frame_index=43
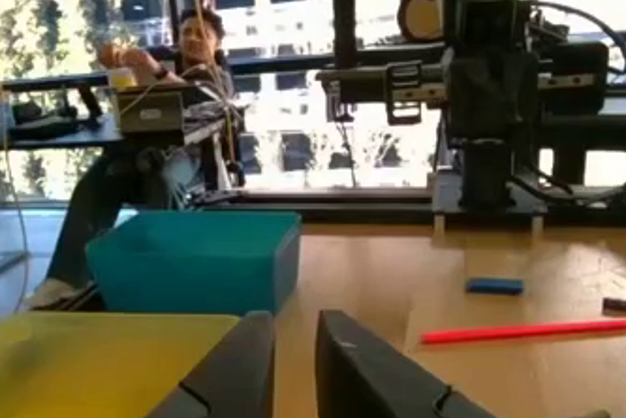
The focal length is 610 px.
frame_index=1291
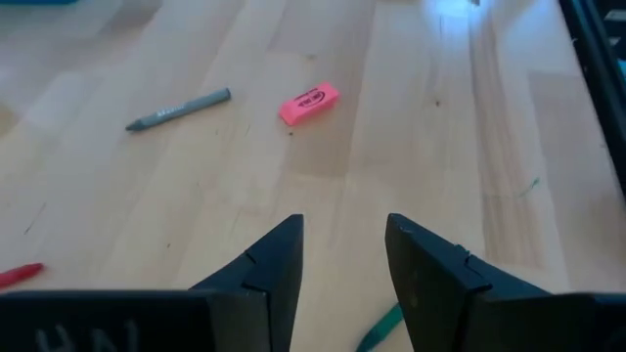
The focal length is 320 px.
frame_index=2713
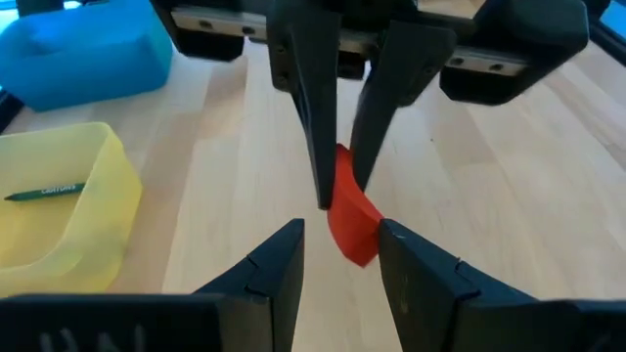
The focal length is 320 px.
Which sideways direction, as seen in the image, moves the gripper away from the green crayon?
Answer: right
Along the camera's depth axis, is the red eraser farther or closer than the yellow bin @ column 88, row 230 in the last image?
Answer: closer
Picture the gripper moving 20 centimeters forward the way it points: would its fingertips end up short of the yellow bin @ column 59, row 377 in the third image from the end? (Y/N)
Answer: Y
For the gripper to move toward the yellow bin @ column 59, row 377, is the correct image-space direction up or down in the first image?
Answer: down
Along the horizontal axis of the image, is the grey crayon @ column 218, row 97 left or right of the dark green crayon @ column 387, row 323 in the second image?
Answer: left
